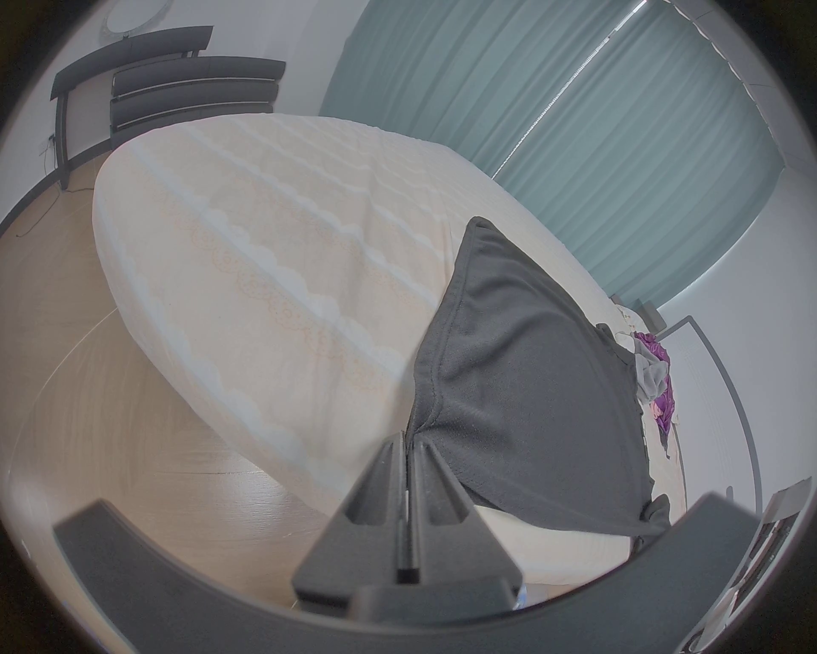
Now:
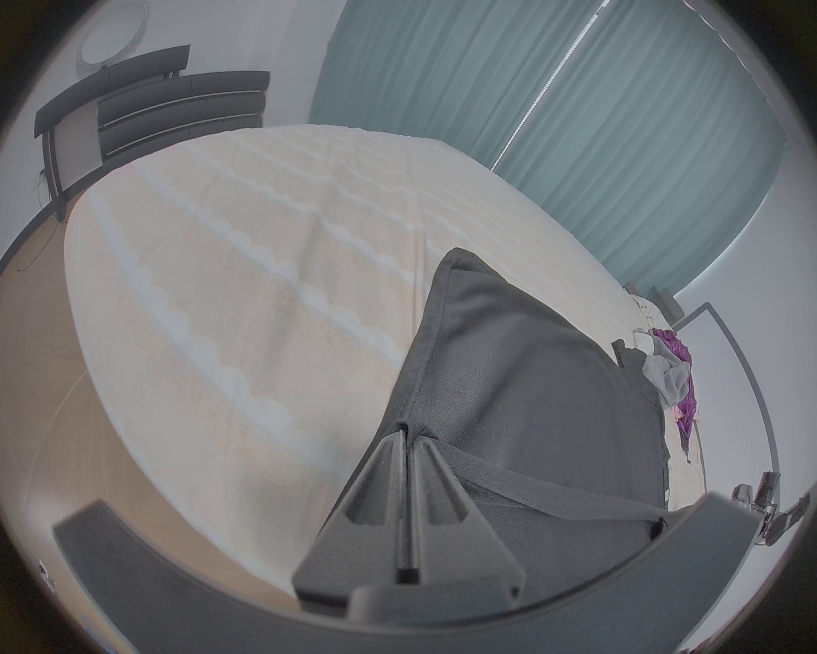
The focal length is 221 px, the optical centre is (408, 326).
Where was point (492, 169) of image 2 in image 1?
[492, 178]
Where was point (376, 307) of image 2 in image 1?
[421, 271]
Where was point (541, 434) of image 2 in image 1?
[543, 380]
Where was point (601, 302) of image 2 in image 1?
[586, 303]
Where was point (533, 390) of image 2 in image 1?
[535, 348]
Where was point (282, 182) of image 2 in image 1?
[329, 165]
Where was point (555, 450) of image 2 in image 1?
[554, 395]
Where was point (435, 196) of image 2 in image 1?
[451, 196]
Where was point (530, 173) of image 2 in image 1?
[528, 184]
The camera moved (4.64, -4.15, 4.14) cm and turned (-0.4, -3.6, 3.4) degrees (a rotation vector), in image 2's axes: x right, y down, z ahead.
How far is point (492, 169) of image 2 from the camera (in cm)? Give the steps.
Same point in image 1: (492, 178)
Lens distortion: too large to triangulate
Estimated depth: about 120.6 cm
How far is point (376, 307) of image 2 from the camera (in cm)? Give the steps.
Same point in image 1: (421, 271)
Lens distortion: small
With the camera's turn undone = (421, 271) rotated by (0.4, 3.6, -3.4) degrees = (432, 268)
Parallax in x = 432 - 376 = 56 px
Pixels from centre = 432 - 408 = 24 px
Depth = (focal length * move right - pixels from centre * move ahead) / parallax = (221 * 4.64 - 24 * 4.14) / 56 = (1025.44 - 99.36) / 56 = 926.08 / 56 = 16.5 cm
